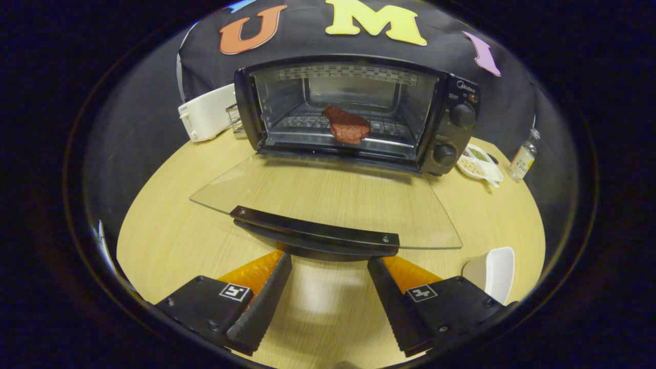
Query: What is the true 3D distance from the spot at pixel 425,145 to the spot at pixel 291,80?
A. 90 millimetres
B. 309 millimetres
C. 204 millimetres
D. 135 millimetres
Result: B. 309 millimetres
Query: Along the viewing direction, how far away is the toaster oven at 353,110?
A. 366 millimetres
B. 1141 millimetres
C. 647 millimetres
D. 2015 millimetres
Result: A. 366 millimetres
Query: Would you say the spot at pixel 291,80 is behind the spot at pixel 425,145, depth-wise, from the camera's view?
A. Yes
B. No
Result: A. Yes
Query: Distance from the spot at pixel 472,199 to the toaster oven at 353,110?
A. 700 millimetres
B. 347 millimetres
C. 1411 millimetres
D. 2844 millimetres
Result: B. 347 millimetres
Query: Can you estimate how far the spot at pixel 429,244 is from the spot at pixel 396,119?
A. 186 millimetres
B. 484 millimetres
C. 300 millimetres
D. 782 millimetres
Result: C. 300 millimetres
